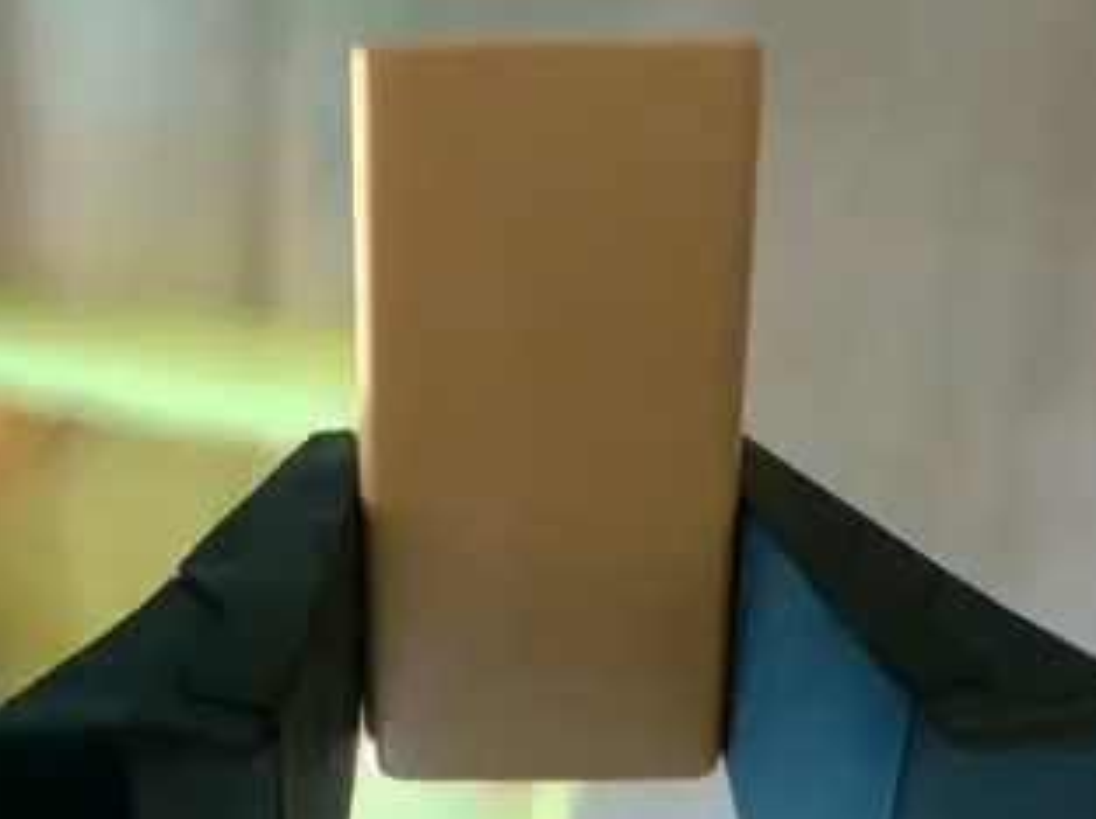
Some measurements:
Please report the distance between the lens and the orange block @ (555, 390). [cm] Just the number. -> 8.4
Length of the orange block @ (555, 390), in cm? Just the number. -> 5.7
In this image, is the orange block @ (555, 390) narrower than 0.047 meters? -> yep
